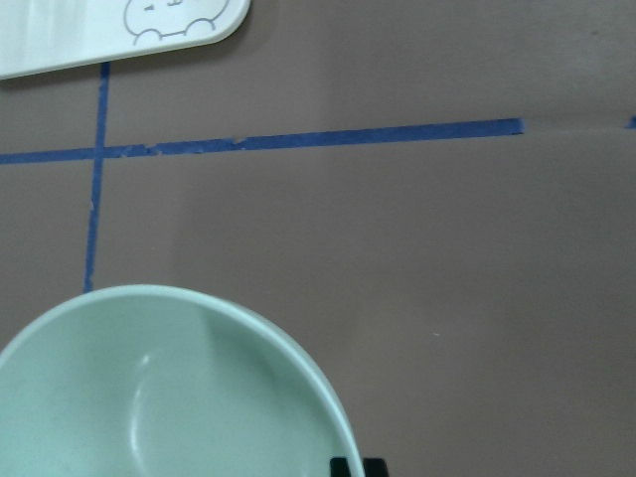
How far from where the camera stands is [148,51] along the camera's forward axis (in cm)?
36.6

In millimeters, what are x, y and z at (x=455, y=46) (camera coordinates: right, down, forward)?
(86, -120, 289)

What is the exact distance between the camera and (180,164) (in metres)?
0.354

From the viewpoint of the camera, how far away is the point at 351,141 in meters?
0.307

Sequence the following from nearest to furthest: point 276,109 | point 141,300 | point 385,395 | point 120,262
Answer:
1. point 141,300
2. point 385,395
3. point 276,109
4. point 120,262

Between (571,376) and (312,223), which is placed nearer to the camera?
(571,376)

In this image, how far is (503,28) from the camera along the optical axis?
0.279m

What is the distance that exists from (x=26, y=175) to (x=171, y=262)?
18.1cm

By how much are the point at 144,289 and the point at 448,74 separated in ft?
0.727

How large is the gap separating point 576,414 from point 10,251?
455mm

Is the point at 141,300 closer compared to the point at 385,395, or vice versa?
the point at 141,300

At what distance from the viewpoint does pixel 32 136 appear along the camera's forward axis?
41.4 centimetres

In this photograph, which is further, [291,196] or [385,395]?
[291,196]

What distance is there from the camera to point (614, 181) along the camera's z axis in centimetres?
25.2

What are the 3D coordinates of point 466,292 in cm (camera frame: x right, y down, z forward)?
(8.8, 3.3, 27.4)

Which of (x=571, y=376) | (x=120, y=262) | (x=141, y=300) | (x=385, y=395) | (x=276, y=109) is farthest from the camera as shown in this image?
(x=120, y=262)

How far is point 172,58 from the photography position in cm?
36.6

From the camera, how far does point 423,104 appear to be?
0.959 feet

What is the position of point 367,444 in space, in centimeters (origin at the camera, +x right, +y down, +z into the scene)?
(3.0, 13.0, 28.6)

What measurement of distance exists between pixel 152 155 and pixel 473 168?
0.243m

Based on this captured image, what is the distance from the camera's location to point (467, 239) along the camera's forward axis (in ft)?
0.906

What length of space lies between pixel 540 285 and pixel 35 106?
17.29 inches

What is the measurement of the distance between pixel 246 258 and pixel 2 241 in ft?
0.828
